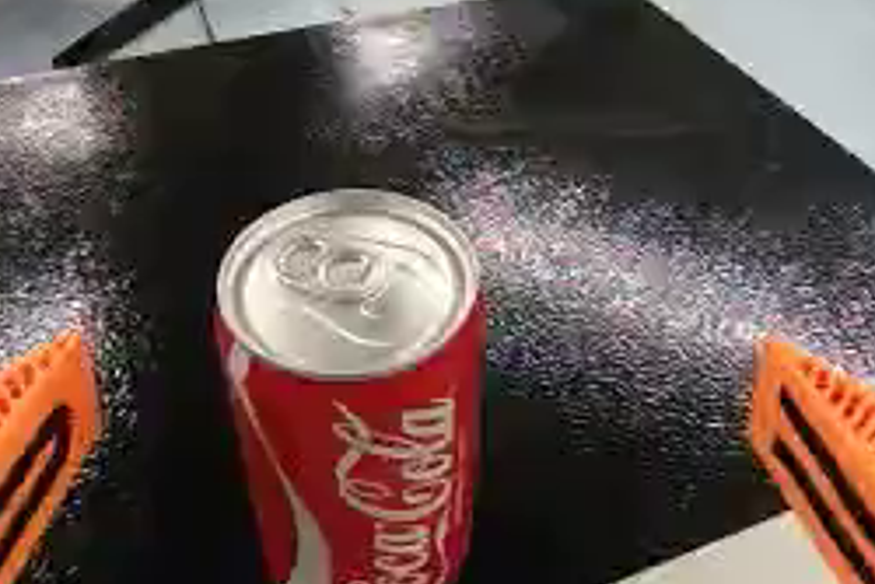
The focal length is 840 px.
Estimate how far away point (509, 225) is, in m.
0.352
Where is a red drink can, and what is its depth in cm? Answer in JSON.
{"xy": [355, 285], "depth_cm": 17.6}
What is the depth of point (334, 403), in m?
0.160
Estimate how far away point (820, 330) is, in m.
0.306
